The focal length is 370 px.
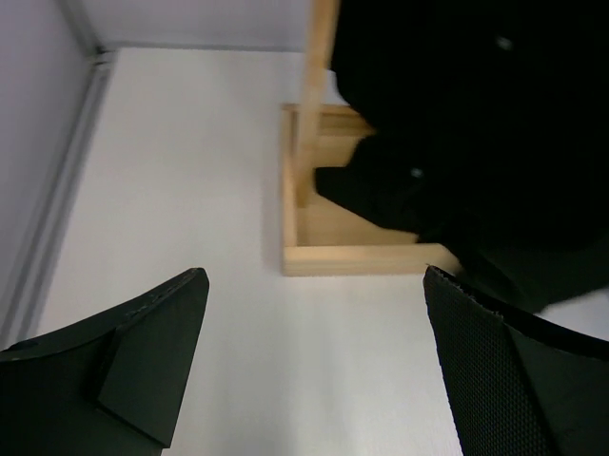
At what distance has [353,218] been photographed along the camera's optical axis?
1.588ft

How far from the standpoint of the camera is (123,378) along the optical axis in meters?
0.09

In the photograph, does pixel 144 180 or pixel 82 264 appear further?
pixel 144 180

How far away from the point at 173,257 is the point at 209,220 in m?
0.06

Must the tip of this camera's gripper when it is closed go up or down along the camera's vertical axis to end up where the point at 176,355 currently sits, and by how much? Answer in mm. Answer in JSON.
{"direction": "down", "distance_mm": 21}

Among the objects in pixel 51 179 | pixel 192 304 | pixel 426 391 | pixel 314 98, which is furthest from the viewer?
pixel 51 179

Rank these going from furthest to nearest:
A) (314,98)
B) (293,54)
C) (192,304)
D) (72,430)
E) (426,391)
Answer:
(293,54) > (426,391) > (314,98) > (192,304) > (72,430)

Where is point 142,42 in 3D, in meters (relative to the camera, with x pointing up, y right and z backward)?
(0.323, -0.289, -0.637)

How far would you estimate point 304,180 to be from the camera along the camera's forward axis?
0.43 metres

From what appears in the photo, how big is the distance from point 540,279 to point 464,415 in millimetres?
208

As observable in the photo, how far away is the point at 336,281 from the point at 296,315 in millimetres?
63

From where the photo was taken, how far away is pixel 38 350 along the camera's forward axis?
0.07 metres

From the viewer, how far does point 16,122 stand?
463 mm

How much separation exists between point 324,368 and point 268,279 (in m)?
0.12

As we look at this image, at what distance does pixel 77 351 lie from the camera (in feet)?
0.23

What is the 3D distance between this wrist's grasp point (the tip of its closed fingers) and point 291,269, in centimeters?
27.7

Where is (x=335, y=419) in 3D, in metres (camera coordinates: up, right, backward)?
(-0.192, 0.026, -0.372)

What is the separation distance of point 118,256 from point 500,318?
0.45 meters

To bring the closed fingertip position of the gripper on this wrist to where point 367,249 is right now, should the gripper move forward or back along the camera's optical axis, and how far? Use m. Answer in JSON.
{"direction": "forward", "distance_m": 0.266}

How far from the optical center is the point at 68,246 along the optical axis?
443 millimetres

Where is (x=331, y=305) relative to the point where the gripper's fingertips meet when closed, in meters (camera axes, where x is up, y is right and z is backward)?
(-0.070, 0.025, -0.281)

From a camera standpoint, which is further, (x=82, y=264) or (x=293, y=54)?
(x=293, y=54)

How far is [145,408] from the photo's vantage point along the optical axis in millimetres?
97

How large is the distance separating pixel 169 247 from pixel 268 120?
0.24 meters

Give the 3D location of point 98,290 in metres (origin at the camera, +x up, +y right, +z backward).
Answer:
(-0.070, -0.240, -0.420)

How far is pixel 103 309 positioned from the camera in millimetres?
410

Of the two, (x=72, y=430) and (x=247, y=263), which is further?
(x=247, y=263)
